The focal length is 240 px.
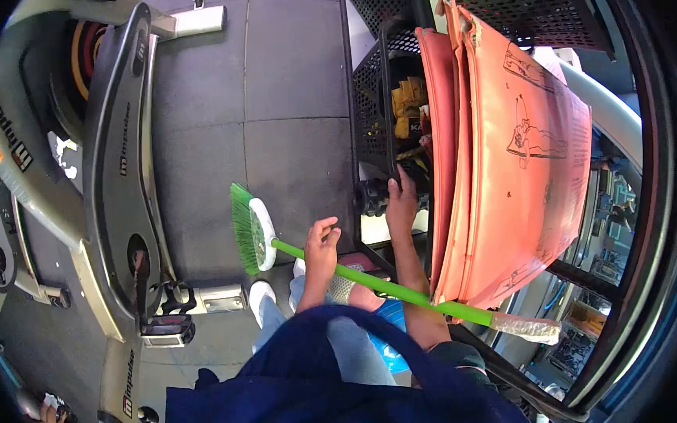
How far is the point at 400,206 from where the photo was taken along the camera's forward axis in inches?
18.00

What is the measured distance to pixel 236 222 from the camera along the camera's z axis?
2.452 feet

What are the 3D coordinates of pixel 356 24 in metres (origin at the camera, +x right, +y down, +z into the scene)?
(0.073, -0.657, 0.662)

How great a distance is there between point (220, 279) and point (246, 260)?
133 mm

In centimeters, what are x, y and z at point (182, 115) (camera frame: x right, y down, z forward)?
(-51.2, -31.5, 63.3)

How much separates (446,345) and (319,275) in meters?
0.243

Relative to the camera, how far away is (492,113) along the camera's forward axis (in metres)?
0.227

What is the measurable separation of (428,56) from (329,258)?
35.7 cm

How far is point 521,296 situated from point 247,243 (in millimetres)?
1566

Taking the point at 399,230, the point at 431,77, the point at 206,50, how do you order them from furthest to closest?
the point at 206,50
the point at 399,230
the point at 431,77

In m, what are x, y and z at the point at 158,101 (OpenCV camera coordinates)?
(-0.611, -0.373, 0.589)

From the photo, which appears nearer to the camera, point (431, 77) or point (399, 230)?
point (431, 77)

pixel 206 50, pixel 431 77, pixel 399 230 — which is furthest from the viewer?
pixel 206 50

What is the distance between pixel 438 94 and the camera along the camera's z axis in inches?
10.73

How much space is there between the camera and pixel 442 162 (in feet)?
0.932

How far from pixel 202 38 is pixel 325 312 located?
0.886m

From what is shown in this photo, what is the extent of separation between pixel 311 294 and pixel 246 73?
0.706 metres

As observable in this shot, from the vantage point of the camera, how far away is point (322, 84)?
0.757m

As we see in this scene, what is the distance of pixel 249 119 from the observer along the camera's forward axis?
708 millimetres

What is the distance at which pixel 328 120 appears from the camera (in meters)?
0.800

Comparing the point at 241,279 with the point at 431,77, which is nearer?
the point at 431,77

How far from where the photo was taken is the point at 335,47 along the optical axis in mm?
722
